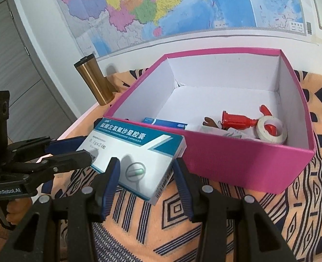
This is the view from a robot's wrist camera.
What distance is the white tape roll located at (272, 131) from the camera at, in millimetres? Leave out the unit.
196
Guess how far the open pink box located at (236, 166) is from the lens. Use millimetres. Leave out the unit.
148
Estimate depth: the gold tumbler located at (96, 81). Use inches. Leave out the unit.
18.4
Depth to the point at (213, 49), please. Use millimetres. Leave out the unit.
277
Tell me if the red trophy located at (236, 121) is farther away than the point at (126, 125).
Yes
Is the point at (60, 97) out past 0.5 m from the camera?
Yes
